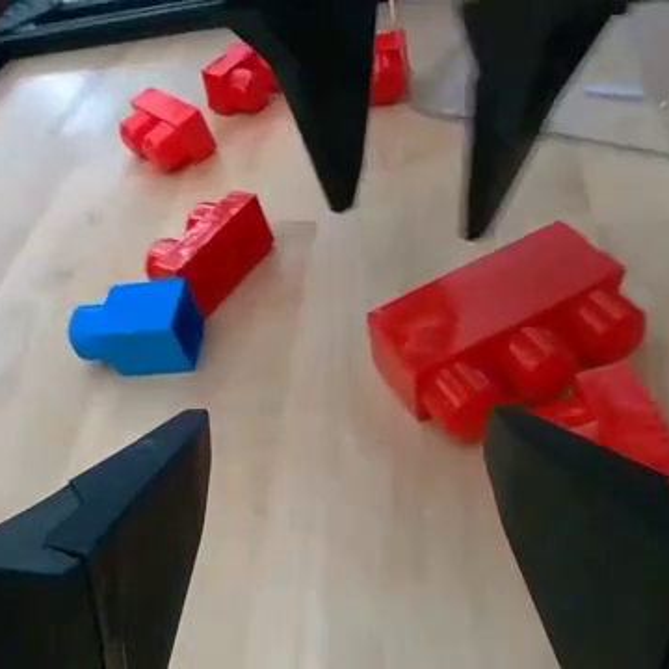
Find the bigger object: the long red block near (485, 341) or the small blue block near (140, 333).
the long red block
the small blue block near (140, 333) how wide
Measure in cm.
about 4.2 centimetres
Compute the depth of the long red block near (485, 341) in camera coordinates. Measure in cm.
about 22.4 centimetres
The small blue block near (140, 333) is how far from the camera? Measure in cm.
about 26.5 centimetres
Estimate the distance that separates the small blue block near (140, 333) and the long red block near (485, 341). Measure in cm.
about 14.5 centimetres
